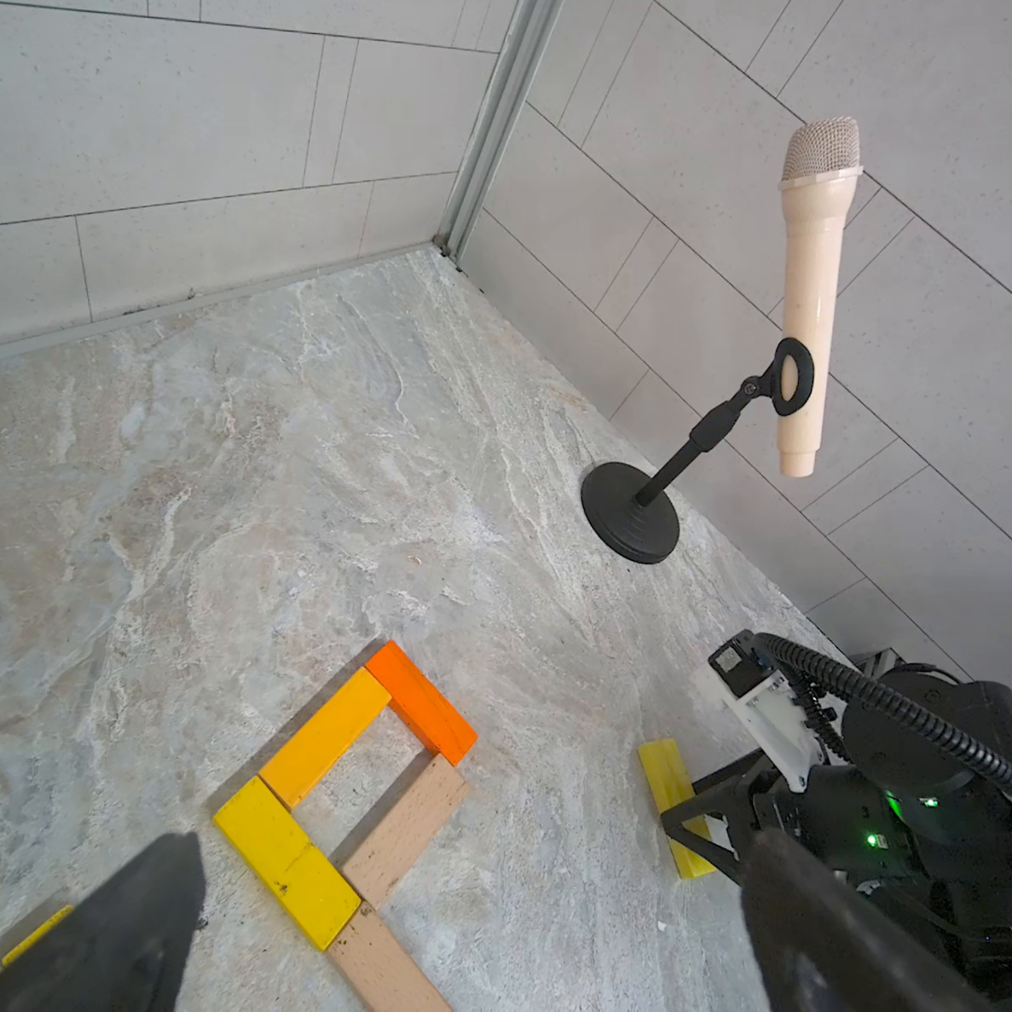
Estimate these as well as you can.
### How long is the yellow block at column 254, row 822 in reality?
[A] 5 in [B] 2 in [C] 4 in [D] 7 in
[C] 4 in

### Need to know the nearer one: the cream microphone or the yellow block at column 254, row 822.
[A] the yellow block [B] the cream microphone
[A] the yellow block

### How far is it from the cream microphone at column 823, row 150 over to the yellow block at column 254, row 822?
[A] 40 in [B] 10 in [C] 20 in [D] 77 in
[C] 20 in

